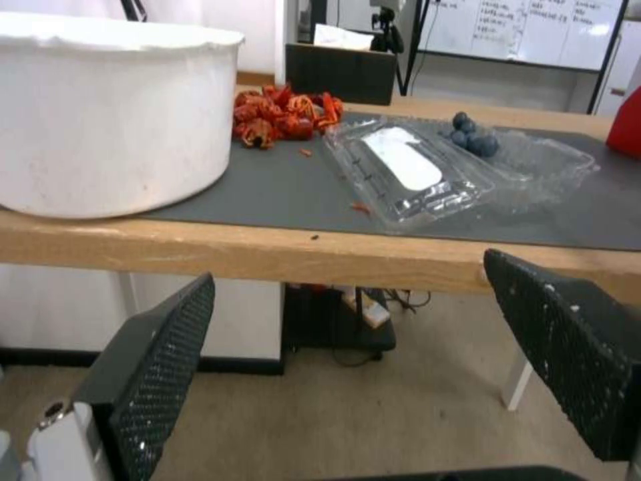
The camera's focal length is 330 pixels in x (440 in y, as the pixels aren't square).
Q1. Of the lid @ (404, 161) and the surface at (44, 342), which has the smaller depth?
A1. the lid @ (404, 161)

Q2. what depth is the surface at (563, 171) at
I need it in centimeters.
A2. about 28.9 centimeters

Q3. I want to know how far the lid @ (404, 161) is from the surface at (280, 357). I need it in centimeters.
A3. about 94.7 centimeters

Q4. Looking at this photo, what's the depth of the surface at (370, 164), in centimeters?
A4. about 30.6 centimeters

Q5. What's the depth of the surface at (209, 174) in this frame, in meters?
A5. about 0.273 meters

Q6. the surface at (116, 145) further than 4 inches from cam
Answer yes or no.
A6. yes

